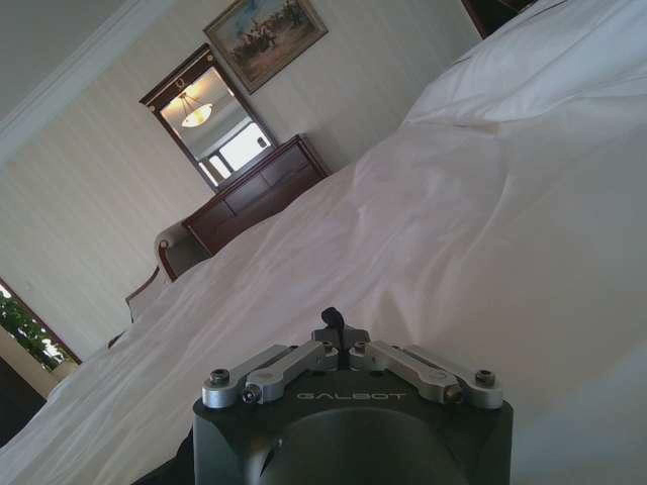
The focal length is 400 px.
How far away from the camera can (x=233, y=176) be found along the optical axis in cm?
341.1

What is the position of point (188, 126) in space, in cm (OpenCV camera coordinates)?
(-109.1, -99.9, 331.1)

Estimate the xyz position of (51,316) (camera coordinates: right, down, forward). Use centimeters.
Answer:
(-265.6, 70.6, 390.1)

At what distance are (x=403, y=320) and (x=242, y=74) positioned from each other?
3327 mm

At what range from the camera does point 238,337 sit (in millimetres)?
453

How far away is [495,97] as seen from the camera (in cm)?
62.7

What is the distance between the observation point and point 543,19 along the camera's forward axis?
1.692ft

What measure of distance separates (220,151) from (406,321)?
334.1cm

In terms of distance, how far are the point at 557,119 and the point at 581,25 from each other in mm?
106

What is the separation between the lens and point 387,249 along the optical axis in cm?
39.8

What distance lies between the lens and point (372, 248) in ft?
1.44

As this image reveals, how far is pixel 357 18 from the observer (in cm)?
302.7

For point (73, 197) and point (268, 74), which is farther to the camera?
point (73, 197)

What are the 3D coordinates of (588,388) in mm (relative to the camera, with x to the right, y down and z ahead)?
(97, 51, 141)

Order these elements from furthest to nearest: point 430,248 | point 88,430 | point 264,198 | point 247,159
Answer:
point 247,159
point 264,198
point 88,430
point 430,248

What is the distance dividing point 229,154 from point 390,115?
1376 millimetres

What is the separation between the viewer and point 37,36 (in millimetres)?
2733

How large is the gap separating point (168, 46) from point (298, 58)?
3.473 ft

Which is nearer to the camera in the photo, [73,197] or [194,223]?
[194,223]

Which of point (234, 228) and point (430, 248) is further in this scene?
point (234, 228)

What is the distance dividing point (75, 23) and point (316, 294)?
11.222 ft

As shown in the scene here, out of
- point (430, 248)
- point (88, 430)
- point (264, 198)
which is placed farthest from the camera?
point (264, 198)

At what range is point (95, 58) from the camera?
3201 mm
